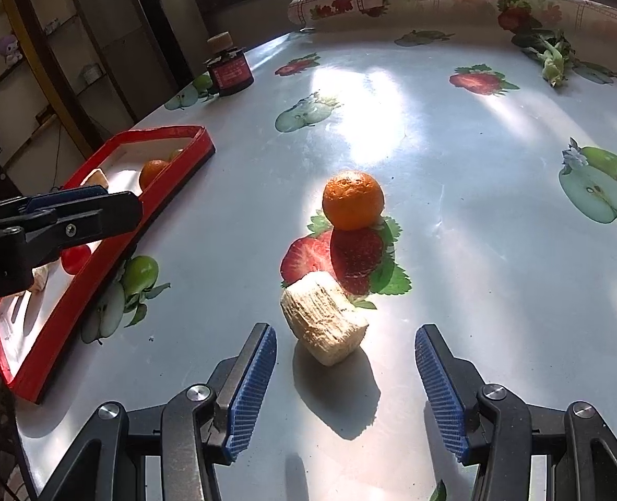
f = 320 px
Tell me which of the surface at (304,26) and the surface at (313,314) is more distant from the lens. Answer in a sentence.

As for the surface at (304,26) and the surface at (313,314), the farther away is the surface at (304,26).

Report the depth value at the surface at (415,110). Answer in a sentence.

As far as I can tell, the surface at (415,110) is 25.4 cm from the camera.

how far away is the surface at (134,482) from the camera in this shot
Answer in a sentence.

The surface at (134,482) lies at roughly 5.6 cm from the camera.

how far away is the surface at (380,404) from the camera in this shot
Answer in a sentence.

Seen from the camera, the surface at (380,404) lies at a depth of 12.3 cm.

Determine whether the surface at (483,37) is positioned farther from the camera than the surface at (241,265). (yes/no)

yes

